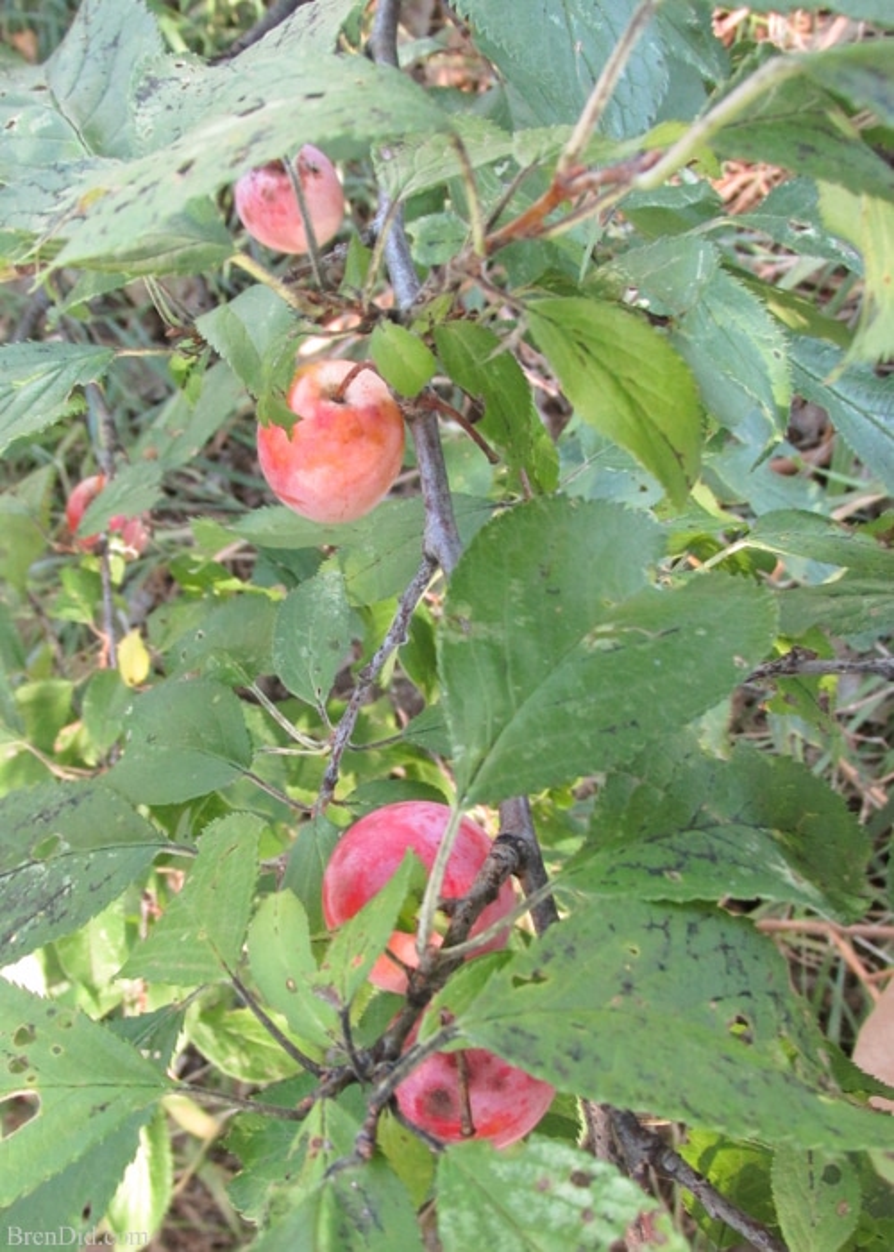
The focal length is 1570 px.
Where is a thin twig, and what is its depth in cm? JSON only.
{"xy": [371, 678], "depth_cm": 33.2}
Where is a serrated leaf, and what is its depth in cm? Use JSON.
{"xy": [235, 126], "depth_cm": 22.1}
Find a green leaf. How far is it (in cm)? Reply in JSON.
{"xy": [581, 648], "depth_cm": 25.7}
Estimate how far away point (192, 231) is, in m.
0.272
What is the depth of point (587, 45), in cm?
29.9
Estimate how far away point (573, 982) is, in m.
0.242
